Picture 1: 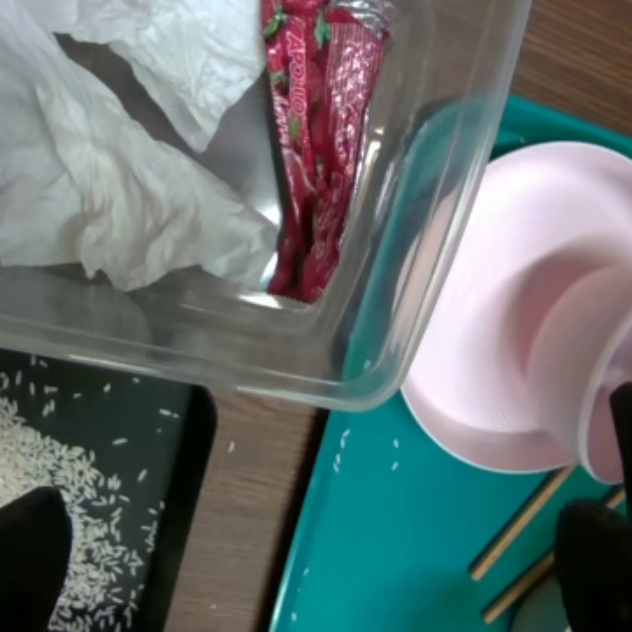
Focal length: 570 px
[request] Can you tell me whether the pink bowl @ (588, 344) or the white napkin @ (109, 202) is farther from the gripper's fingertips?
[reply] pink bowl
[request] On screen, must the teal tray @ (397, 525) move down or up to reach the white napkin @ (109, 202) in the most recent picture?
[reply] up
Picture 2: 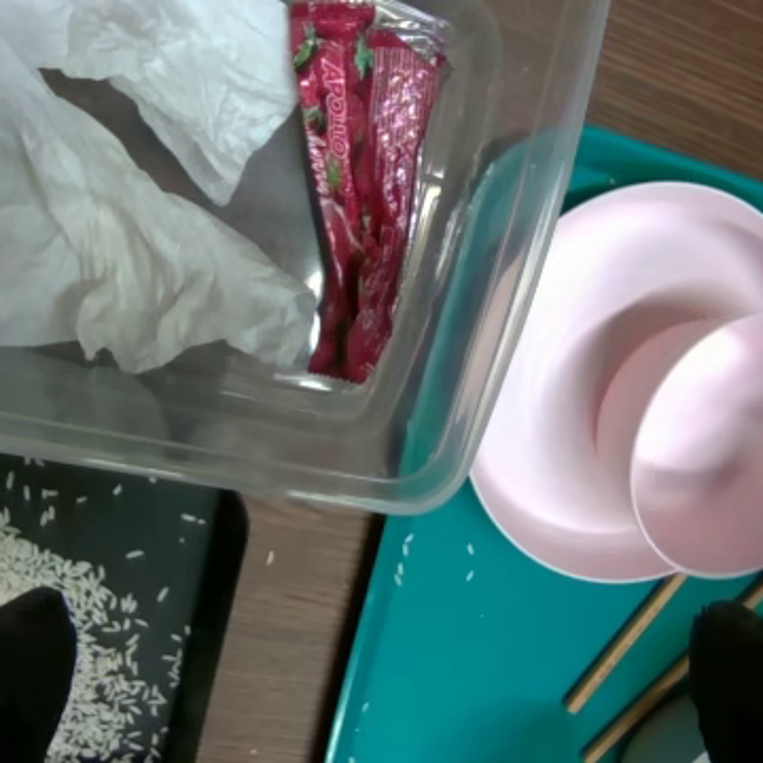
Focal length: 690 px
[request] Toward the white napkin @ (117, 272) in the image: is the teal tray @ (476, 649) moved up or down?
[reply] up
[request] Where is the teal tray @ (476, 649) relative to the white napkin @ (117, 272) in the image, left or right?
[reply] right
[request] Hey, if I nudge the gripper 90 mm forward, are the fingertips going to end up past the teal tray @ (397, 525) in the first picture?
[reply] nope
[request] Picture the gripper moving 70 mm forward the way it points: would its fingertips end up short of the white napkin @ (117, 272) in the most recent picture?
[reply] yep
